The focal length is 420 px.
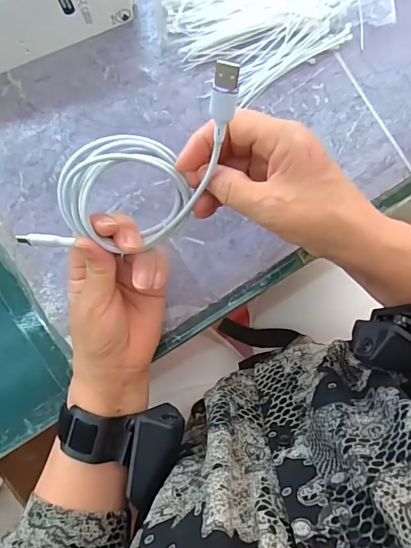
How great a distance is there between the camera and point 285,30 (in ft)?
1.178

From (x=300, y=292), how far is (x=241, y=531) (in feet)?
1.143

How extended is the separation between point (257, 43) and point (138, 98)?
11.4 cm

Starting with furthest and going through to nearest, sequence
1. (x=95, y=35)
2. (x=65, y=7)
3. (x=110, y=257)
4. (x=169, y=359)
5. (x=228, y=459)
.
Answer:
(x=169, y=359)
(x=95, y=35)
(x=65, y=7)
(x=110, y=257)
(x=228, y=459)

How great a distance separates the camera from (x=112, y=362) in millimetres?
310

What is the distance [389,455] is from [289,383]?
124mm

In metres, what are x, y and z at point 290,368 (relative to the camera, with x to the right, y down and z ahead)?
(0.070, 0.077, 0.346)

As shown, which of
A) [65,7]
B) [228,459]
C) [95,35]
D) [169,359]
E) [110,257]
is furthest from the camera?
[169,359]

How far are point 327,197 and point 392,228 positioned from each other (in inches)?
1.94

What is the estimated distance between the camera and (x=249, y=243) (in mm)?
370

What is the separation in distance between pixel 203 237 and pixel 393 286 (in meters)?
0.161

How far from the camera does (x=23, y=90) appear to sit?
0.372 m

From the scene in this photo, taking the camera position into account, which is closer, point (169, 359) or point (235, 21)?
point (235, 21)

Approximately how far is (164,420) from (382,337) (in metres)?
0.161

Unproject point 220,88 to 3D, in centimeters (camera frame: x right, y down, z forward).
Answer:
(0.8, -9.9, 22.5)

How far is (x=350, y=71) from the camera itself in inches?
14.68

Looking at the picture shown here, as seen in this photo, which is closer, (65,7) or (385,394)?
(385,394)

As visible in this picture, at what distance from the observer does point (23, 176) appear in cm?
36.9

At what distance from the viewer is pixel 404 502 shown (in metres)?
0.183

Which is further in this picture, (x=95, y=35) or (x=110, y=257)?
(x=95, y=35)

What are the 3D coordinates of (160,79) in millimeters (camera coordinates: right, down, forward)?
(-40, -171, 371)

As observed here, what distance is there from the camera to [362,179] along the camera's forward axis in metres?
0.370

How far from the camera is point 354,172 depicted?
1.216 feet
